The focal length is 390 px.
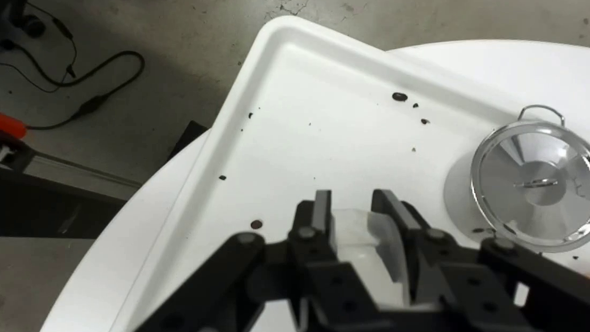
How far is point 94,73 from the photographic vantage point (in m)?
1.201

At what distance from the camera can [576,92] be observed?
40.0 cm

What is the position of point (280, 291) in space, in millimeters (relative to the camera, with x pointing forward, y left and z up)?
(119, 5, -38)

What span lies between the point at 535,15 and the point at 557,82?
1062 millimetres

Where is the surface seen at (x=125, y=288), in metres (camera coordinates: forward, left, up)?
(0.344, 0.153, -0.111)

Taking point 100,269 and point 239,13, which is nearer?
point 100,269

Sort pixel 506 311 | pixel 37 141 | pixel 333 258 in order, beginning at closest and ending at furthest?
pixel 506 311, pixel 333 258, pixel 37 141

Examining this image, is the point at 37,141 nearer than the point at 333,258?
No

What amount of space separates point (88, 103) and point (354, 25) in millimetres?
860

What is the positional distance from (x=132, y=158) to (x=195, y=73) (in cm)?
32.6

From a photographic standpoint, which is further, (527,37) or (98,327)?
(527,37)

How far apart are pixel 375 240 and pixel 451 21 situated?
1287mm

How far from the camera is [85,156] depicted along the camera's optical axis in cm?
115.5

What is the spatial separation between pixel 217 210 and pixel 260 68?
14.1 cm

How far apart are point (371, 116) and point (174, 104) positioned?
93.3 cm

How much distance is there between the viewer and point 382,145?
1.242ft

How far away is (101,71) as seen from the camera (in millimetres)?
1203

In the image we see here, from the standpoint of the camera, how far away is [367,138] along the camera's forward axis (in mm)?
380

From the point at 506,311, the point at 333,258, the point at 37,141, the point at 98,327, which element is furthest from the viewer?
the point at 37,141

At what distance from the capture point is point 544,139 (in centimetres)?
31.1

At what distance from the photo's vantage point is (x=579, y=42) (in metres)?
1.256

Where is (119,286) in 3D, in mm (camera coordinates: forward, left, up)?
(345, 159, -109)

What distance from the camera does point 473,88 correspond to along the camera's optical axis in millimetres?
369
